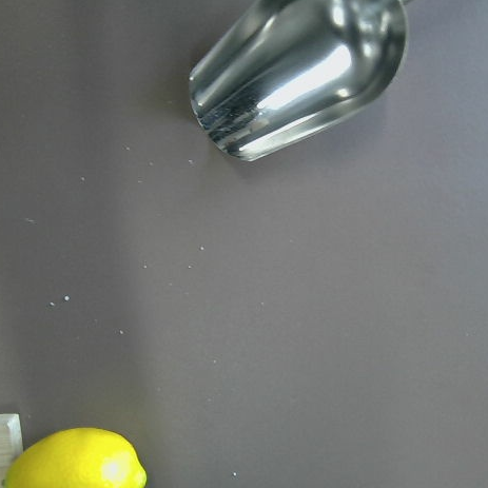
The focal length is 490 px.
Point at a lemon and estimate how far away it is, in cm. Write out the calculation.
Pixel: (75, 456)
Edges: (17, 457), (137, 457)
Apparent size = 137 - 17 = 120 px
True size ≈ 7.9 cm
Distance from the camera = focal length * true size / apparent size = 490 * 7.9 / 120 = 32.3 cm
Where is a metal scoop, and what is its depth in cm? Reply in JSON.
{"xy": [316, 50], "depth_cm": 31.7}
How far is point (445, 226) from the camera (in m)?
0.370
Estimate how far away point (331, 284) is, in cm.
36.7
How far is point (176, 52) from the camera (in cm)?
33.5
